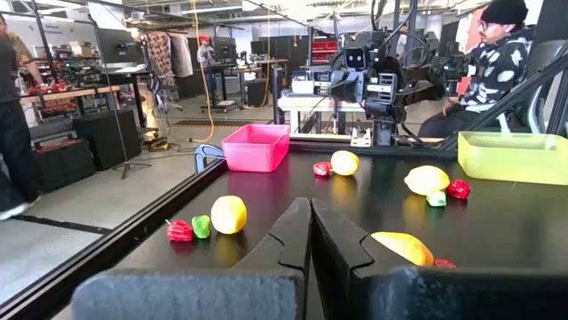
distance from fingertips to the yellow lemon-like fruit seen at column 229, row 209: 0.31 meters
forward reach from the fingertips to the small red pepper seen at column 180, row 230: 0.25 meters
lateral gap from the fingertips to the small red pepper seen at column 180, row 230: Left by 0.16 meters
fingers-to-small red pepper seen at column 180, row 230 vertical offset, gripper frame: Down by 0.17 meters
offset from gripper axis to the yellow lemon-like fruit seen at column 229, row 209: Left by 0.09 meters, then down by 0.15 meters
